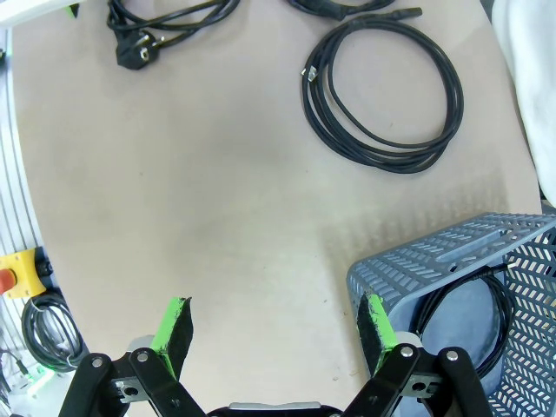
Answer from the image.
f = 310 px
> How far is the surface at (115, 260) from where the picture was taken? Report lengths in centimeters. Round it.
It's about 29 centimeters away.
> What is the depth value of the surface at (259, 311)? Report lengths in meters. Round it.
Roughly 0.30 meters.
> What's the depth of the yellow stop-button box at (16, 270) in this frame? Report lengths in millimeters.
It's roughly 368 millimeters from the lens.
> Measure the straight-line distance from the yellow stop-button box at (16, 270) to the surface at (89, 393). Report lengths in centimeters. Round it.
My estimate is 47 centimeters.
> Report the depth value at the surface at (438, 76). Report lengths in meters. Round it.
The camera is 0.29 meters from the surface at (438, 76).
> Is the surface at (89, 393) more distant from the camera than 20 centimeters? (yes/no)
no
